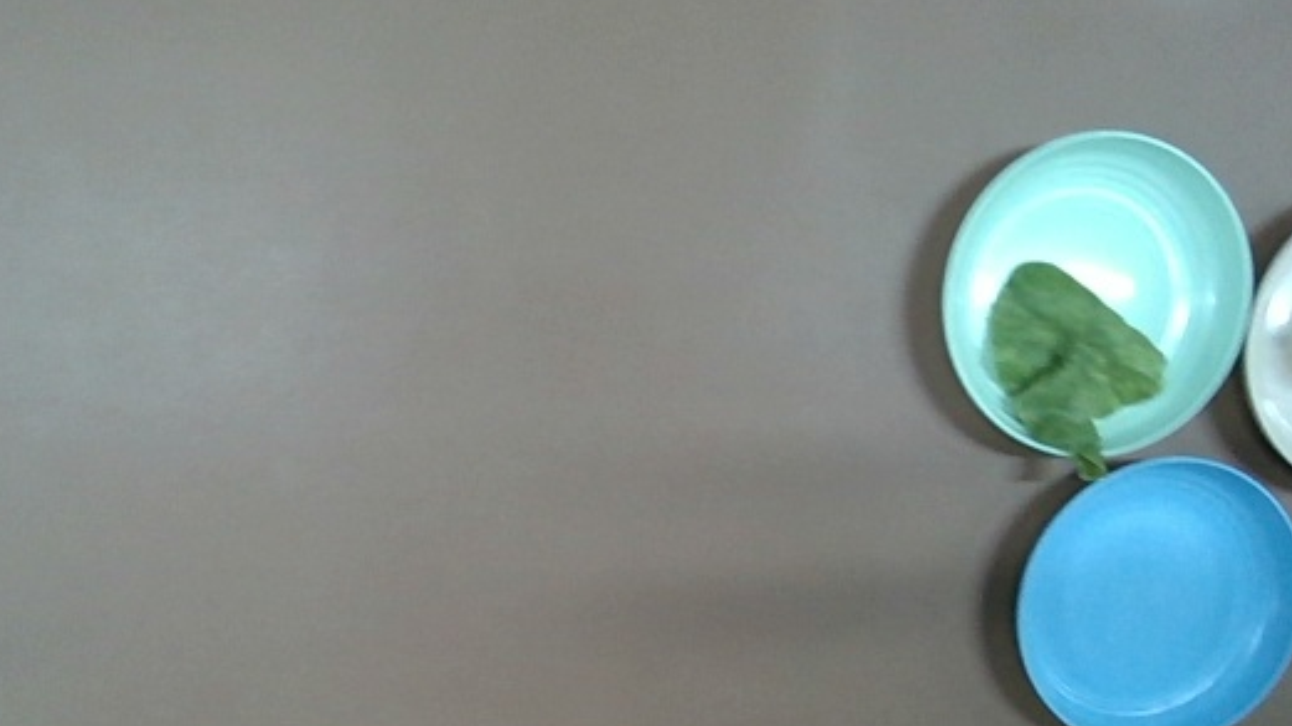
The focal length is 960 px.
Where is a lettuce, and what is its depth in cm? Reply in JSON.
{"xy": [1072, 355], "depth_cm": 59.7}
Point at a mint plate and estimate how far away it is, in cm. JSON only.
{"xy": [1134, 194], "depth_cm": 60.0}
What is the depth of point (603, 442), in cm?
61.0
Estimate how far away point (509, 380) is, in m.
0.600
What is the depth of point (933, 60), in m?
0.592
